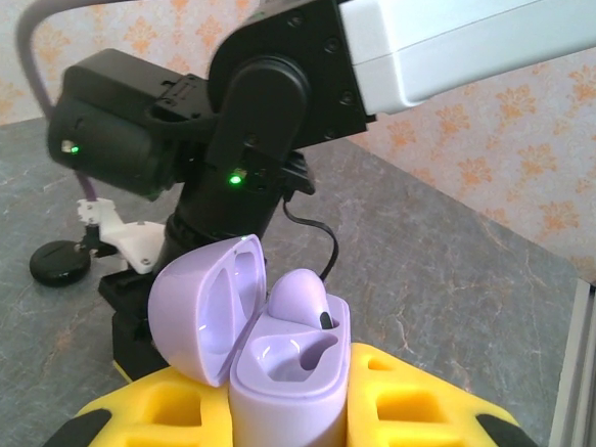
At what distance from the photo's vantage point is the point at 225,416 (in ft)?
0.200

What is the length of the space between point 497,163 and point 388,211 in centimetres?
21.8

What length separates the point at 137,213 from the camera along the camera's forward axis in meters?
0.452

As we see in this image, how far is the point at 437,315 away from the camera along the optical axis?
447 millimetres

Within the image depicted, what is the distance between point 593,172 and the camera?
583 millimetres

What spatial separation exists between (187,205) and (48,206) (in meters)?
0.289

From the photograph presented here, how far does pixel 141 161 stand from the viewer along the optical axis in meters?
0.202

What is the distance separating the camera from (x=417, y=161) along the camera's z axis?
2.410ft

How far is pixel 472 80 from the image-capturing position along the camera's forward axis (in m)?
0.166

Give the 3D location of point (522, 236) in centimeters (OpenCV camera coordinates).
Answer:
(34.6, 2.0, 62.5)

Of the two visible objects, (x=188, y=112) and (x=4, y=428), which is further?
(x=4, y=428)

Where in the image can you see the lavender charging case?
(289,376)

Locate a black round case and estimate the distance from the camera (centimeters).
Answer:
(61, 264), 35.1 centimeters

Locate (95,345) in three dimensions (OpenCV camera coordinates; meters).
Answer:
(-0.165, 0.099, 0.322)

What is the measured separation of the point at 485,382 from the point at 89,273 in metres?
0.393

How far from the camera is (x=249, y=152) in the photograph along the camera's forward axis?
17.8 cm

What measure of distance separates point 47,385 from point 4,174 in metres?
0.280

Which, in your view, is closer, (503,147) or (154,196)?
(154,196)

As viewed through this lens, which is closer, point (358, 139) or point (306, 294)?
point (306, 294)
